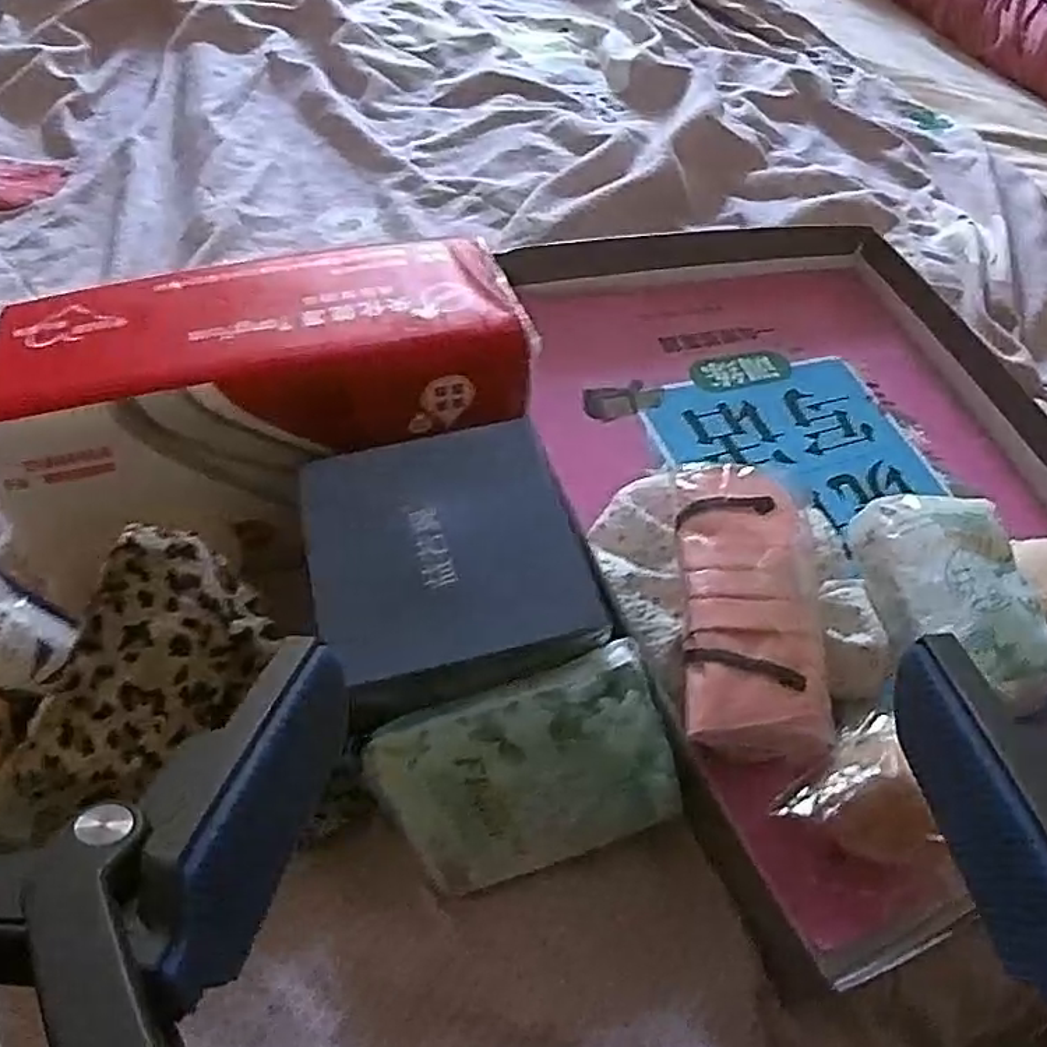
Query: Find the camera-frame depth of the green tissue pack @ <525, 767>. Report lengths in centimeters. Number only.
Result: 20.6
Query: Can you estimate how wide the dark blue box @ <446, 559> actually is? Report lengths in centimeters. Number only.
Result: 7.5
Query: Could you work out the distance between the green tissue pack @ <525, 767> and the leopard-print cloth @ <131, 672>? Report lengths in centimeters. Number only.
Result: 10.4
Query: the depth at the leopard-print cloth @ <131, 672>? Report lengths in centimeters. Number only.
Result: 18.1
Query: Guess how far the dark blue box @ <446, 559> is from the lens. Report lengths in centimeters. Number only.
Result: 22.6
